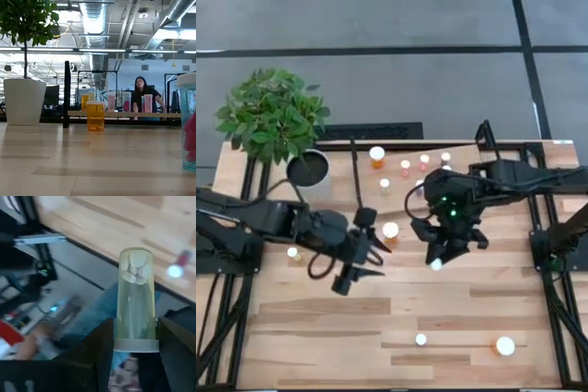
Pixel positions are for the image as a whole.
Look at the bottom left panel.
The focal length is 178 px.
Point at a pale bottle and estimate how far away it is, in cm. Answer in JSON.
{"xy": [134, 297], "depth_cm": 10.5}
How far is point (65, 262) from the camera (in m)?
2.219
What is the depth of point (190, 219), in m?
0.314
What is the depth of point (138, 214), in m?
0.369
